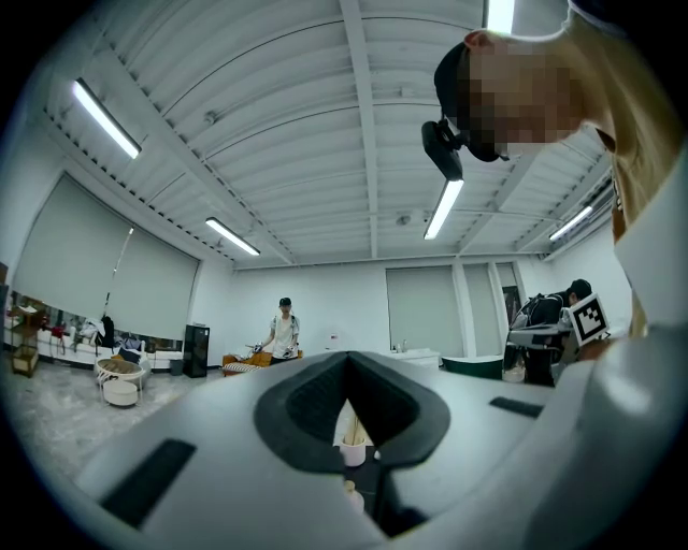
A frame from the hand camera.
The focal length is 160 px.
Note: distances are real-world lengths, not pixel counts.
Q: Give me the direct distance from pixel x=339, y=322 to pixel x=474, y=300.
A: 2.97 m
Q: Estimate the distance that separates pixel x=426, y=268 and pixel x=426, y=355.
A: 1.86 m
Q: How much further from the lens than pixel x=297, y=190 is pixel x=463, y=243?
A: 0.91 m
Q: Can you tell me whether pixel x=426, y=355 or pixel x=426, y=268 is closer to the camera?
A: pixel x=426, y=355
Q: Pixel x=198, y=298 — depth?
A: 2.81 m
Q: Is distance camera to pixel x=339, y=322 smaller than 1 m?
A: no
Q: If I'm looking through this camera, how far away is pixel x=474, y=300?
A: 2.96 m
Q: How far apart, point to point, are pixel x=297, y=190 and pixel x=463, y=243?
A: 3.13 m
